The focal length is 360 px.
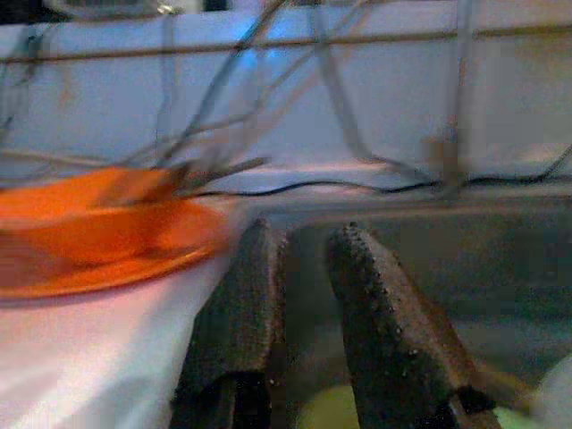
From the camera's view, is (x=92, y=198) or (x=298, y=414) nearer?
(x=298, y=414)

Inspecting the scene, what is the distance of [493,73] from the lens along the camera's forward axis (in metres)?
0.450

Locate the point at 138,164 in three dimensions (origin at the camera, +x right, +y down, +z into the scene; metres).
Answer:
(-0.204, -0.062, 0.496)

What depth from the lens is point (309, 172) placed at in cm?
50.2

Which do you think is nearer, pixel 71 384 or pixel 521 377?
pixel 71 384

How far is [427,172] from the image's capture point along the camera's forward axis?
18.93 inches

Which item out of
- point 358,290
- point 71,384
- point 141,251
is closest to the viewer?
point 358,290

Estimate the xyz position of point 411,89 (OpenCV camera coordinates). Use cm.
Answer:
(16.0, -15.1, 45.1)

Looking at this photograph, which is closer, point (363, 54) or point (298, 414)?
point (298, 414)

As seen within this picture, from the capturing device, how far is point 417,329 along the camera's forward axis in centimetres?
6.1

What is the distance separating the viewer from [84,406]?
16.4cm

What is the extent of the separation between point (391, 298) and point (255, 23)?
16.99 inches

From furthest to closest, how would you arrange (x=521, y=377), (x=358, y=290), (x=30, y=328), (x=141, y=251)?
(x=521, y=377) → (x=141, y=251) → (x=30, y=328) → (x=358, y=290)

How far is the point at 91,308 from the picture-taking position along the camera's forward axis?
0.245 m

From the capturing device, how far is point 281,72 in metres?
0.449

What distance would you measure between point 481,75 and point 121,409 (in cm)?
50.6

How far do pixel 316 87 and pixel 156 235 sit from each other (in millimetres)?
273

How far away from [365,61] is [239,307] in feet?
1.448

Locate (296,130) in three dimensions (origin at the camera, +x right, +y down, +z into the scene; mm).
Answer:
(15, -106, 483)

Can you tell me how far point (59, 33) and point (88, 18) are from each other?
0.158 feet

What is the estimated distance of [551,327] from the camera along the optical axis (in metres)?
0.427

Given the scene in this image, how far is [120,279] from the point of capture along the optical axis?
26.6 centimetres

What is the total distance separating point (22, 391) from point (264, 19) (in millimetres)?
411
